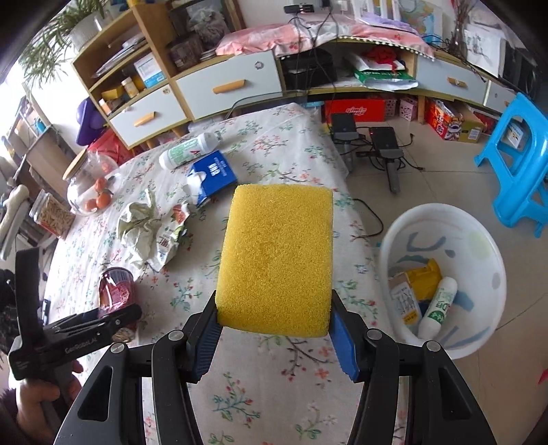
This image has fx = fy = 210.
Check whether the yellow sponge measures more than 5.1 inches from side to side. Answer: No
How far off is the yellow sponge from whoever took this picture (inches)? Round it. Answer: 4
